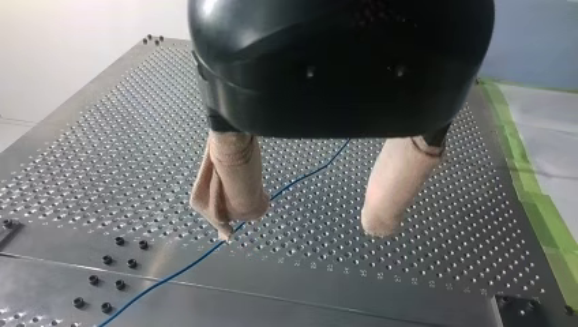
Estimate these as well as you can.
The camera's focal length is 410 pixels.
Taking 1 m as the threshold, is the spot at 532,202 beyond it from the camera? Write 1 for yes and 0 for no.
0
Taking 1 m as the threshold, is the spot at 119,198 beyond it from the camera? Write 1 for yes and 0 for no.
0
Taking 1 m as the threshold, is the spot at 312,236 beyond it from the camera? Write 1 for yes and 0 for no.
0
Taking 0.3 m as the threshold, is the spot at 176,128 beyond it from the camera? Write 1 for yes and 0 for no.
1
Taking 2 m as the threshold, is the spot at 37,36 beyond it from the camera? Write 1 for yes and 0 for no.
0
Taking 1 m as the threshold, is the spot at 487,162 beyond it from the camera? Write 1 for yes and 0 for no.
0
